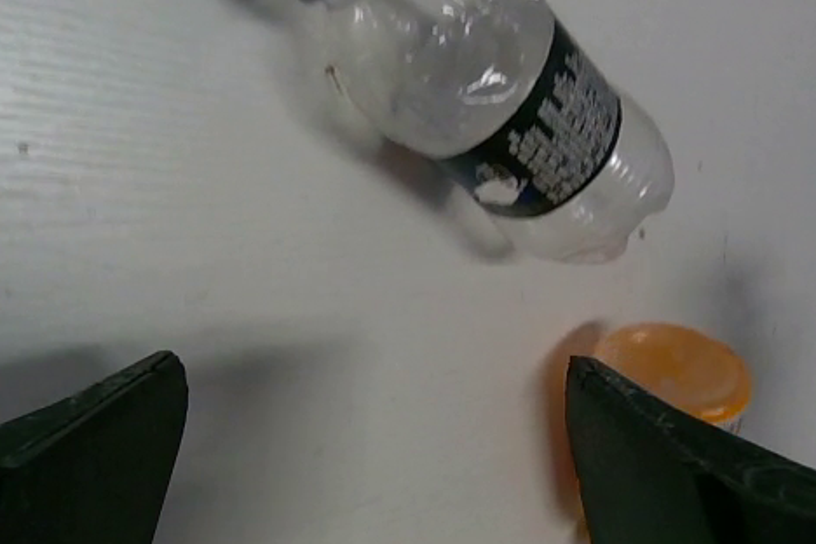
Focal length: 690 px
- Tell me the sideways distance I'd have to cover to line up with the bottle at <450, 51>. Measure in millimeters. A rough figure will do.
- 18 mm to the right.
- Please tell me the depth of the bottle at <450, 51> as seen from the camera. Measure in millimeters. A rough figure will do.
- Around 170 mm.
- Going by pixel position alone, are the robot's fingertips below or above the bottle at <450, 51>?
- Below.
